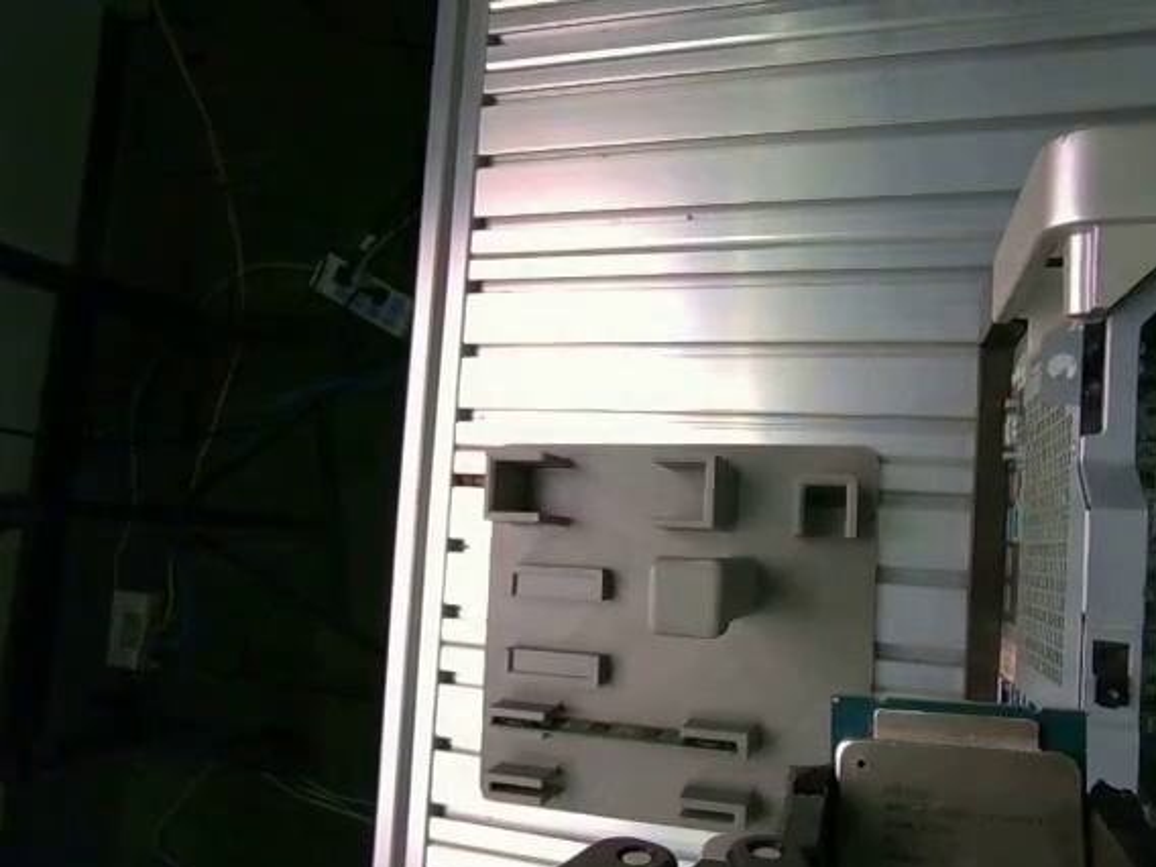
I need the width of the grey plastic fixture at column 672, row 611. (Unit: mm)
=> 206 millimetres.
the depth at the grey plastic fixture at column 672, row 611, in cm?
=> 29.3 centimetres.
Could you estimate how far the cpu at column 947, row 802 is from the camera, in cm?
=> 15.4 centimetres.
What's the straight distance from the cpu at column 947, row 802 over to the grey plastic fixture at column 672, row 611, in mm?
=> 148 millimetres.
